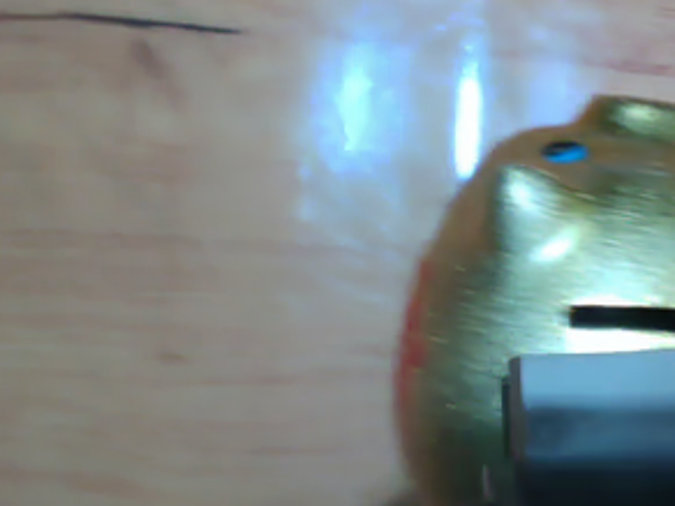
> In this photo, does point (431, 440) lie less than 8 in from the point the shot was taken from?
no
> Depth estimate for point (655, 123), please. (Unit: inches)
approx. 12.7 in
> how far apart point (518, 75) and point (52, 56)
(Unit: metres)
approx. 0.180 m
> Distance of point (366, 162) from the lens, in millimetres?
approx. 406 mm
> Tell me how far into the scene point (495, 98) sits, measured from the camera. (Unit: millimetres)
approx. 400 mm
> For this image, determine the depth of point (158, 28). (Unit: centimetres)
approx. 41.5 cm
